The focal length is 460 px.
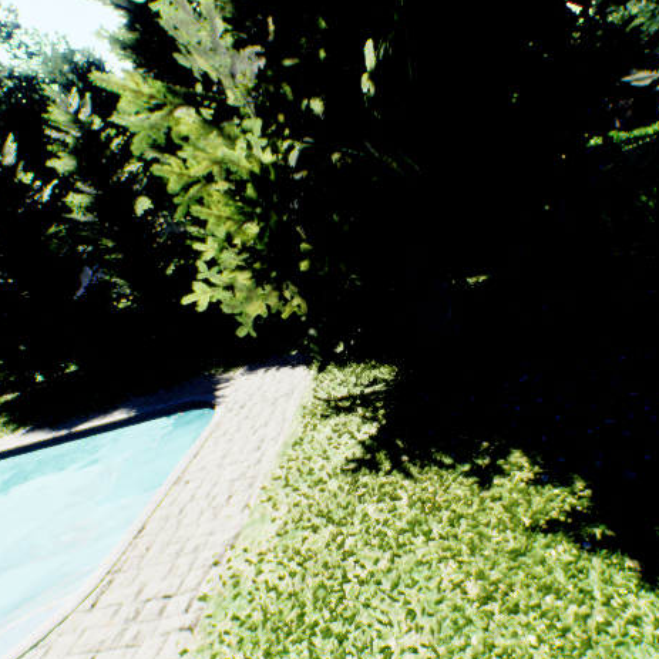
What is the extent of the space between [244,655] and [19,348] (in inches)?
962

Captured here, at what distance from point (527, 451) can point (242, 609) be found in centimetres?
475

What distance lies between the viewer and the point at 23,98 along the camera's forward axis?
129 feet

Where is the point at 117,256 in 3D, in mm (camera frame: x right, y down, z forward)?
(-10203, -3393, 23200)

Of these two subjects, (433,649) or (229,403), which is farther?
(229,403)

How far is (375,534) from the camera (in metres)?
6.33

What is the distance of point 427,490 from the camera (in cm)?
685

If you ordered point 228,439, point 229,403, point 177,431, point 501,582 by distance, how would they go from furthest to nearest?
1. point 177,431
2. point 229,403
3. point 228,439
4. point 501,582

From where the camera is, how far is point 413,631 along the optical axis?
15.7ft

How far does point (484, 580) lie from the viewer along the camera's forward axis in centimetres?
503

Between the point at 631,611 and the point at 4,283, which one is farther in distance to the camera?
the point at 4,283

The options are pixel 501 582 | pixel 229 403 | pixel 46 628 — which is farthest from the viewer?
pixel 229 403

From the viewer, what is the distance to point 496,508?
5.98 meters

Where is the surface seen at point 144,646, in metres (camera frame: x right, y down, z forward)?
(-2.43, 4.22, 5.94)

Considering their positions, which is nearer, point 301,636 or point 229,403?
point 301,636

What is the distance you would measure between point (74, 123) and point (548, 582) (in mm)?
24364

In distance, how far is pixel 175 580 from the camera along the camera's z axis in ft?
23.0

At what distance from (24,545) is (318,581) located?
13.6 m

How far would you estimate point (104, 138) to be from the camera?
23.1m

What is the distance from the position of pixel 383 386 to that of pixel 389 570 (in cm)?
582

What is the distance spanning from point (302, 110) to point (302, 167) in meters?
1.22

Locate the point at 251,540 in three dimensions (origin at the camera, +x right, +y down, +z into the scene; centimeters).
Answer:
(-125, 345, 729)

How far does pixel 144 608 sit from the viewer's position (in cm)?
664
